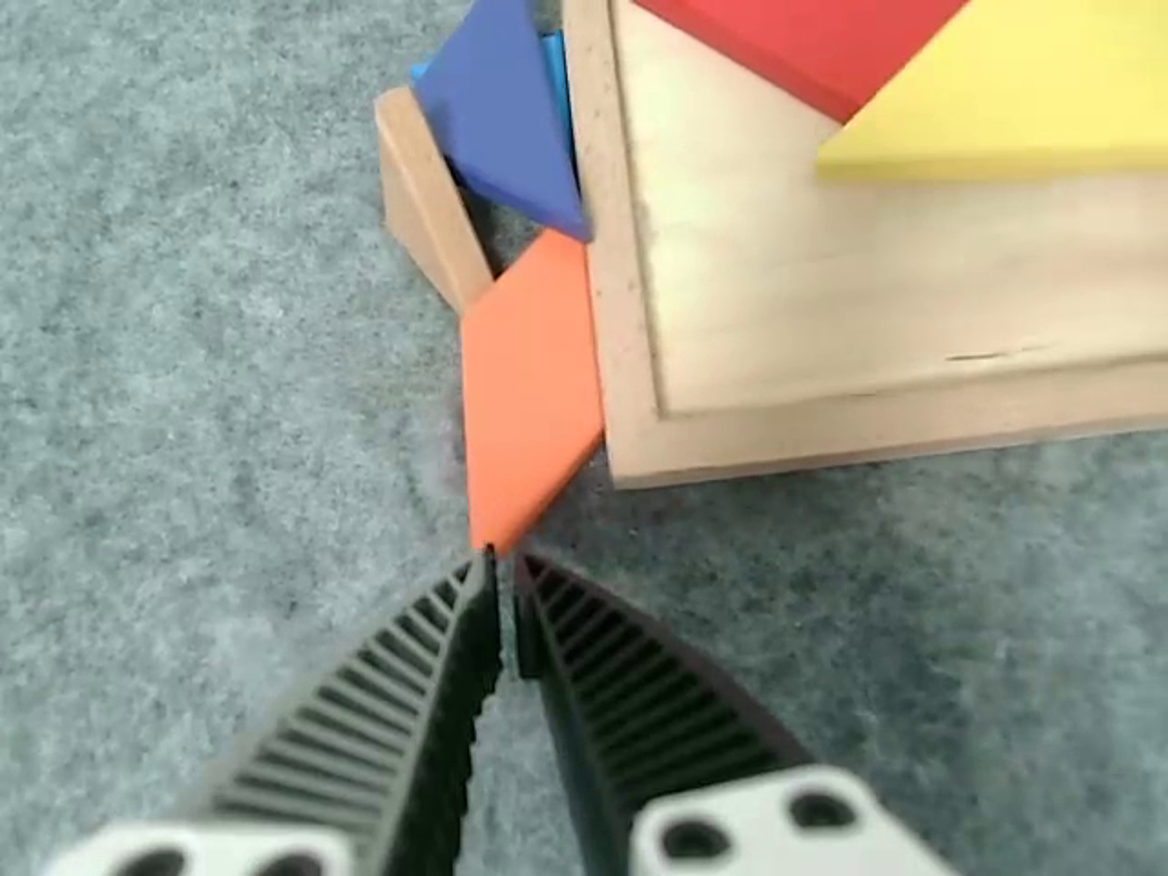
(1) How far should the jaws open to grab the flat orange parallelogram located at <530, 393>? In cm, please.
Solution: ~2.3 cm
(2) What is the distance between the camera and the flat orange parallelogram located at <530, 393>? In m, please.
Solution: ~0.139 m
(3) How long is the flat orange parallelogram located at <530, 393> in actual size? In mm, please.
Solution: ~47 mm
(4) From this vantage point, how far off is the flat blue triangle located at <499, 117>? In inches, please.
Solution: ~5.9 in
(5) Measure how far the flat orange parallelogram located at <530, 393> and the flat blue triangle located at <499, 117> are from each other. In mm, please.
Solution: ~52 mm
